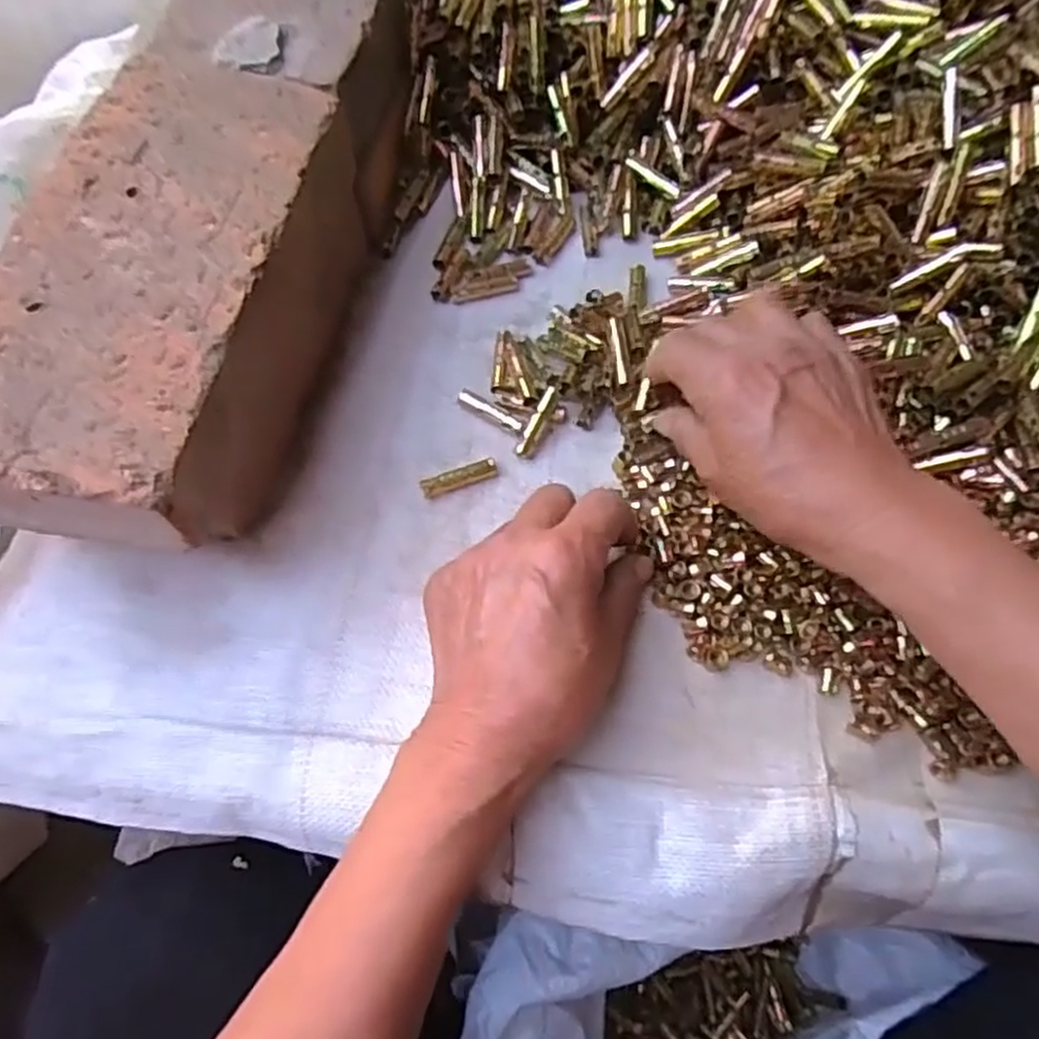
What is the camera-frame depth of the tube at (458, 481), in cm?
38.1
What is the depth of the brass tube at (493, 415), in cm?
40.0
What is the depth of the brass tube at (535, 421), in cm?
39.0
